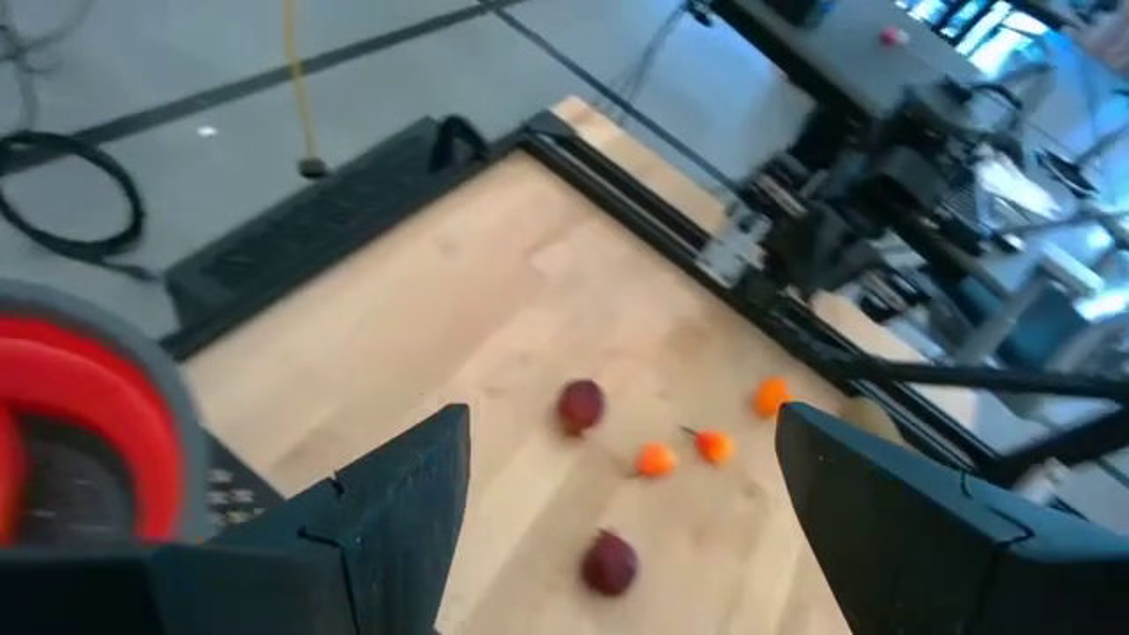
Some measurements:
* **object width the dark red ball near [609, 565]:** 4.1cm
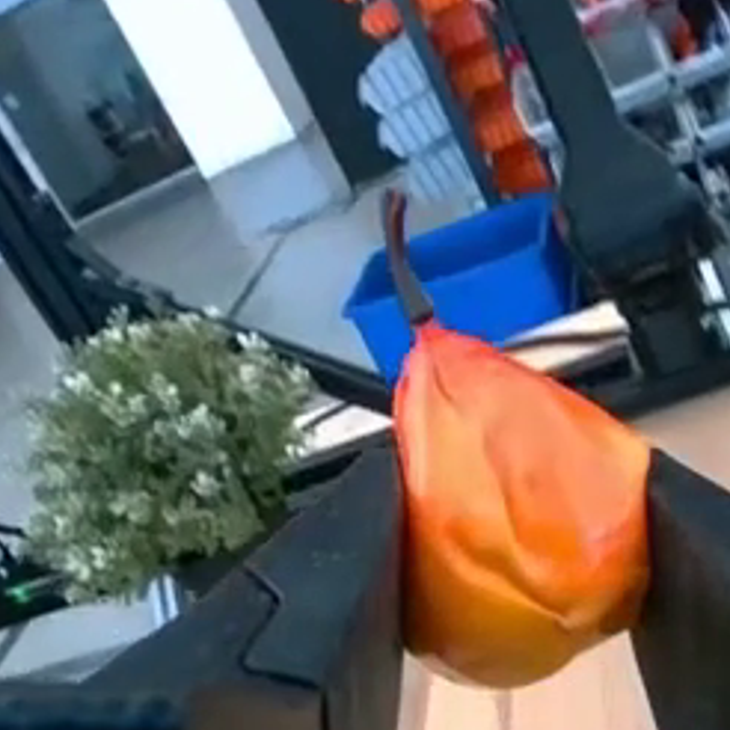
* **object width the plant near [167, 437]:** 14.6cm
